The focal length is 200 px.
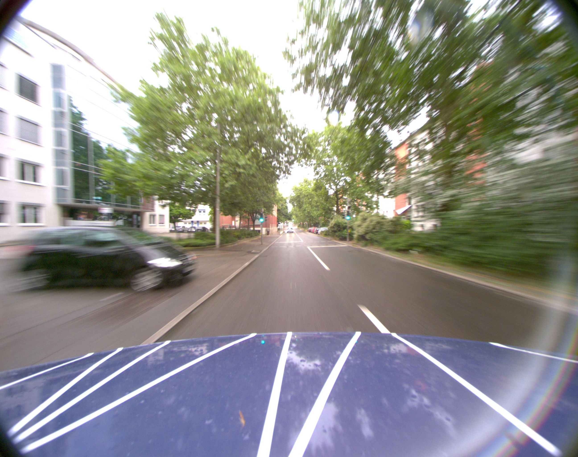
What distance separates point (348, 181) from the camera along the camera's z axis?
84.9 ft

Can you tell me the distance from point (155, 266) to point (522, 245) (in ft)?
29.1

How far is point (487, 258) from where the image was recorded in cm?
506

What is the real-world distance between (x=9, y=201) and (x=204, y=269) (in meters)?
18.5

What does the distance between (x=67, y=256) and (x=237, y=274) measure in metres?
4.36

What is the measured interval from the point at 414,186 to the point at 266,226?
36.6 m

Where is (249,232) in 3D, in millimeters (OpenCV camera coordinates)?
(-5840, 230, 29113)

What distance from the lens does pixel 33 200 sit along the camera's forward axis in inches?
633

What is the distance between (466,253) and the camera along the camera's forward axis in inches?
222

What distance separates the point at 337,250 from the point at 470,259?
8.26m

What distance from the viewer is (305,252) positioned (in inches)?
533

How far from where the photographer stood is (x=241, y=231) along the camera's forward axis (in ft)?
90.2

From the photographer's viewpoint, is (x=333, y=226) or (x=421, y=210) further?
(x=333, y=226)

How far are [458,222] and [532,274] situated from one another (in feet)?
5.80

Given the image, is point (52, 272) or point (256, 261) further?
point (256, 261)

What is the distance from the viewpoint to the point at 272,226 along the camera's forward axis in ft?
154

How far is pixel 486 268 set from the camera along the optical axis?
5.52m

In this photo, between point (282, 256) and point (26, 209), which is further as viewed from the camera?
point (26, 209)

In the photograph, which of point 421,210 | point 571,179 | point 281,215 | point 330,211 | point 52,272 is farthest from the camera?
point 281,215

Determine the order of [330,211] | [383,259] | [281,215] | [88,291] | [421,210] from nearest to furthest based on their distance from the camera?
[88,291], [421,210], [383,259], [330,211], [281,215]

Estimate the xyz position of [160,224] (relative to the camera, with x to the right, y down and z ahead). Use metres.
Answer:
(-20.33, -0.99, 31.81)

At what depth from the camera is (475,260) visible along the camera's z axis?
5556mm

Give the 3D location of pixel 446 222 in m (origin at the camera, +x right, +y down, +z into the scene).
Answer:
(5.33, -0.28, 6.92)
